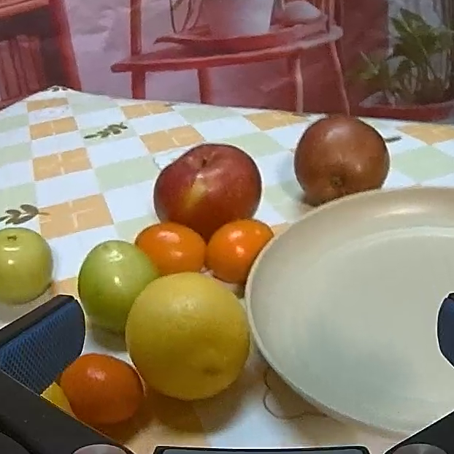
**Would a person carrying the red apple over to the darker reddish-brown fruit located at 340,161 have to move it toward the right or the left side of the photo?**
right

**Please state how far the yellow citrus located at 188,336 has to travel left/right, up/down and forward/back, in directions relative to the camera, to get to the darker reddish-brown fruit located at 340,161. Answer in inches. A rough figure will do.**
3 inches right, then 3 inches up, then 6 inches forward

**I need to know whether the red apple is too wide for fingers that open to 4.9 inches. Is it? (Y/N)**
N

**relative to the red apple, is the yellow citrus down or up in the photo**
down

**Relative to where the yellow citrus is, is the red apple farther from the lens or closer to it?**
farther

